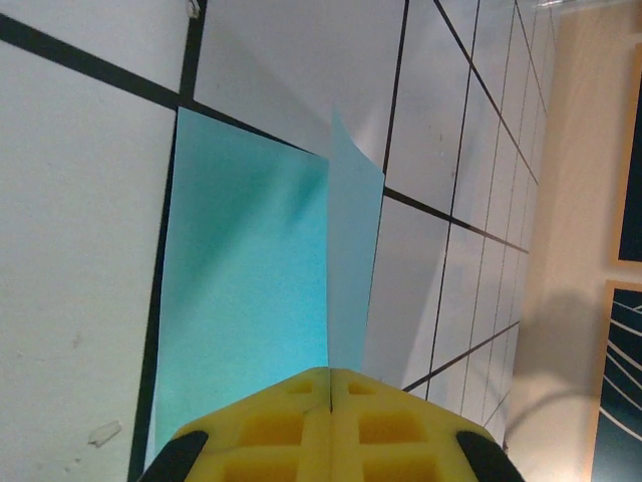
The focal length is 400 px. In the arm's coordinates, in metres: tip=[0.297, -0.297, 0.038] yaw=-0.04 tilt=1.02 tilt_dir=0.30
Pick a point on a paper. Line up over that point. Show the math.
Paper: pixel (251, 301)
Where the gripper would land: (241, 359)
Error right in the image ≈ 0.004 m
Error up in the image ≈ 0.015 m
Image right, in the arm's axes = (cos(yaw), sin(yaw)) = (cos(-0.04), sin(-0.04)) = (0.999, -0.040)
Image up, in the arm's axes = (-sin(yaw), cos(yaw)) = (0.040, 0.999)
Move = error right × image right + error up × image up = 0.004 × (0.999, -0.040) + 0.015 × (0.040, 0.999) = (0.005, 0.015) m
New position = tip + move = (0.297, -0.297) + (0.005, 0.015) = (0.302, -0.282) m
Length of the move = √(0.005² + 0.015²) = 0.016 m
Lined up before moving (within 0.02 m)? 0.016 < 0.02, so yes
